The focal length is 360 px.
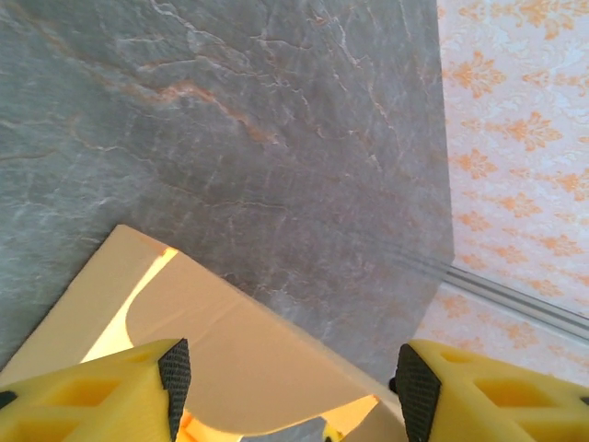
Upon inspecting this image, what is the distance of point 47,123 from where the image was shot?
144 millimetres

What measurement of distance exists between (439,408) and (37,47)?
17.2 centimetres

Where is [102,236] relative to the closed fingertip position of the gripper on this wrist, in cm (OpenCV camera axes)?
(-9.3, -2.8, 8.2)

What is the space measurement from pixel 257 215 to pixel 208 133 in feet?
0.238

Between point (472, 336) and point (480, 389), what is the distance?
740 mm

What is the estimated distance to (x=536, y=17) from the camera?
0.321 meters

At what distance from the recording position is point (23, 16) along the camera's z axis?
128 mm

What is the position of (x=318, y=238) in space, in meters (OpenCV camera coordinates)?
(0.026, 0.014, 0.324)

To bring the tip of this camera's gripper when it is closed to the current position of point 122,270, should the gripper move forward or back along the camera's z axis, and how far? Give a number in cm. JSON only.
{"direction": "forward", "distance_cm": 7.2}

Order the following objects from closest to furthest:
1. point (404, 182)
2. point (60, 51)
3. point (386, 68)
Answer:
1. point (60, 51)
2. point (386, 68)
3. point (404, 182)

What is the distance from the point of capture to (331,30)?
25.0 cm

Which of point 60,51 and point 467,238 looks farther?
point 467,238

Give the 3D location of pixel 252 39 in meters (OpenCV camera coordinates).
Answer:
(-0.021, -0.104, 0.204)

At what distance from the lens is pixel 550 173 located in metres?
0.444

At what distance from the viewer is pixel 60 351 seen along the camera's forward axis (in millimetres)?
160

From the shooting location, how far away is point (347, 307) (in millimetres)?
419

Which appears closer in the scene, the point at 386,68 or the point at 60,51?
the point at 60,51

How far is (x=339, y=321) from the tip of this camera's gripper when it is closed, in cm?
33.4

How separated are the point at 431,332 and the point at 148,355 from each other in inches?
29.79

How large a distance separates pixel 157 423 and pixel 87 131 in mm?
130

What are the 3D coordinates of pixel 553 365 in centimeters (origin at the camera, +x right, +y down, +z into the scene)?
(46.4, 25.2, 63.2)

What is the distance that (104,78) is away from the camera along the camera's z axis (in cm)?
15.4

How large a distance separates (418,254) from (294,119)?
1.252ft

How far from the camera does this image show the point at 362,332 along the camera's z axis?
1.583 ft

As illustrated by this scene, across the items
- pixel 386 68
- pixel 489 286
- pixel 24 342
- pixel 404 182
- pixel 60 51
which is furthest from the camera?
pixel 489 286

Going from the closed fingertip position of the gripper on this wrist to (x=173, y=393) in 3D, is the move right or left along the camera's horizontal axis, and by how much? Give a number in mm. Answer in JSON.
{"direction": "left", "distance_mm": 28}

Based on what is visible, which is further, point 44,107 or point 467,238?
point 467,238
